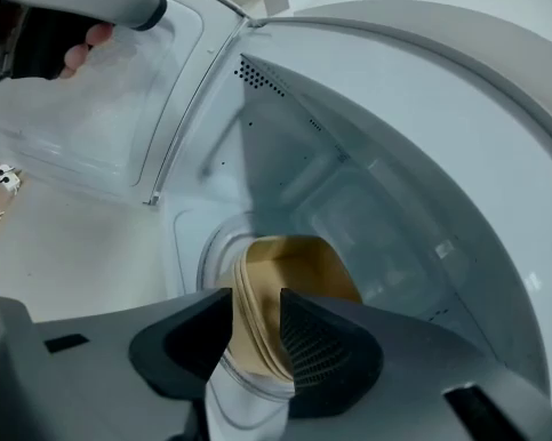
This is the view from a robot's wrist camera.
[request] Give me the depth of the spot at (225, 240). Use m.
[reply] 0.216 m
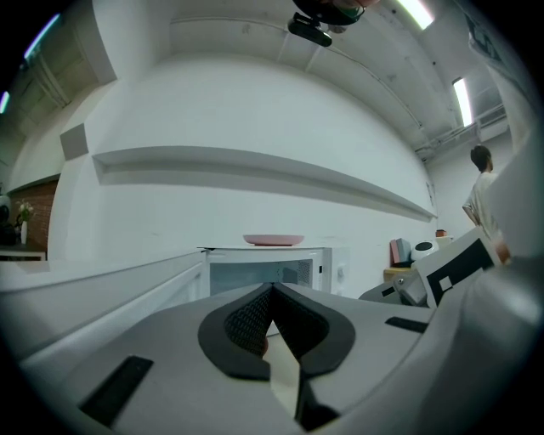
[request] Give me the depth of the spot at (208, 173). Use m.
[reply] 0.700 m
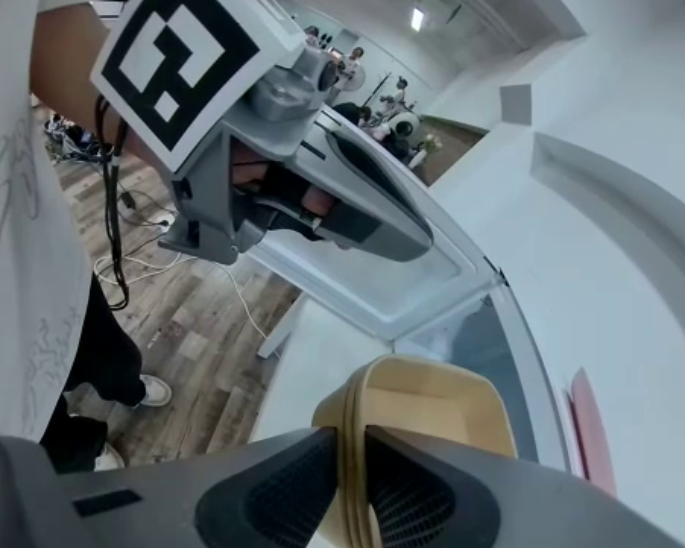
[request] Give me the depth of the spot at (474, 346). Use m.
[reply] 0.446 m
